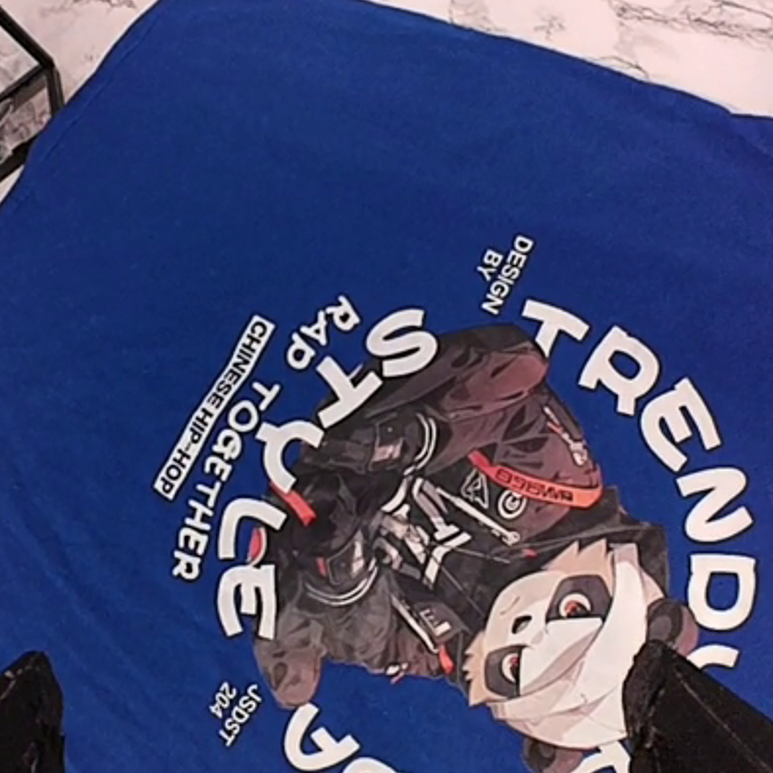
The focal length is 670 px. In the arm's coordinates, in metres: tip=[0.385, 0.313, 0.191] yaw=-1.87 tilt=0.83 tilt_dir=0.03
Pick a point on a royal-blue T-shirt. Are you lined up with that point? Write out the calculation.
Royal-blue T-shirt: at (391, 363)
Where the gripper would land if lowered vertically: (480, 622)
Gap right in the image ≈ -0.030 m
Gap up in the image ≈ 0.106 m
Image right, in the arm's axes = (cos(yaw), sin(yaw)) = (cos(-1.87), sin(-1.87)) = (-0.295, -0.956)
Image up, in the arm's axes = (-sin(yaw), cos(yaw)) = (0.956, -0.295)
Move = gap right × image right + gap up × image up = -0.030 × (-0.295, -0.956) + 0.106 × (0.956, -0.295) = (0.110, -0.003) m
Goal = tip + move = (0.385, 0.313) + (0.110, -0.003) = (0.495, 0.310) m
Distance to move = √(0.110² + (-0.003)²) = 0.110 m
Lined up (within 0.02 m)? 0.110 ≥ 0.02, so no
